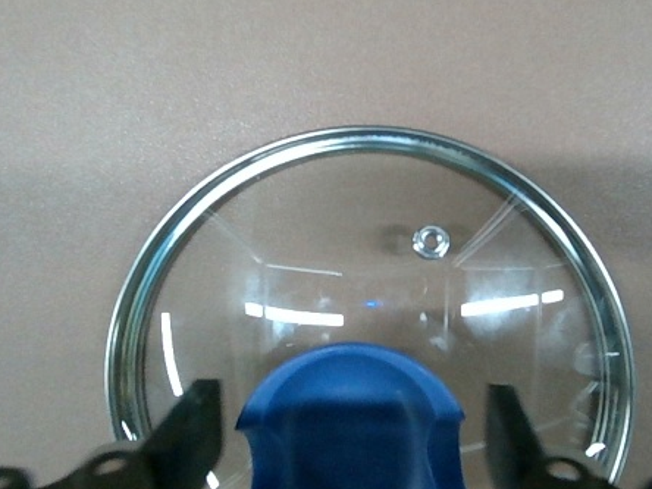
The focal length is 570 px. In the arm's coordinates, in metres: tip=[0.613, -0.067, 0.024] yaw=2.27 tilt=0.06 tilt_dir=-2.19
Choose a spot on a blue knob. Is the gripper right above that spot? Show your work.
Blue knob: pixel (350, 426)
Spot straight below the gripper: (353, 427)
Error right in the image ≈ 0.002 m
Error up in the image ≈ 0.012 m
Image right, in the arm's axes = (cos(yaw), sin(yaw)) = (cos(2.27), sin(2.27)) = (-0.644, 0.765)
Image up, in the arm's axes = (-sin(yaw), cos(yaw)) = (-0.765, -0.644)
Move = error right × image right + error up × image up = 0.002 × (-0.644, 0.765) + 0.012 × (-0.765, -0.644) = (-0.010, -0.006) m
New position = tip + move = (0.613, -0.067) + (-0.010, -0.006) = (0.603, -0.073) m
Distance to move = √((-0.010)² + (-0.006)²) = 0.012 m
Lined up (within 0.02 m)? 0.012 < 0.02, so yes
